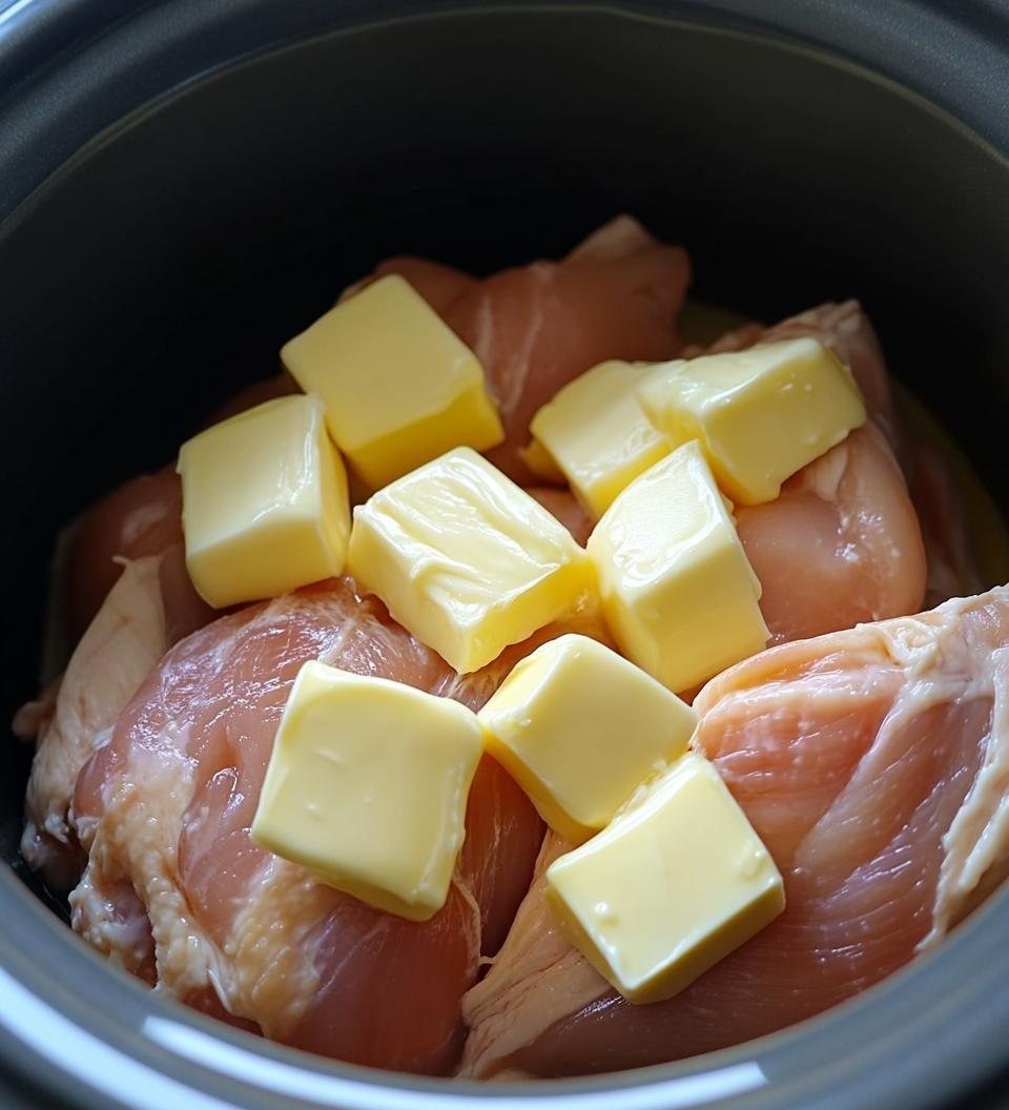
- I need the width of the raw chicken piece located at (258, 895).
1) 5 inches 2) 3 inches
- 2)
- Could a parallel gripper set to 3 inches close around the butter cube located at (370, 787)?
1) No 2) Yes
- 2)
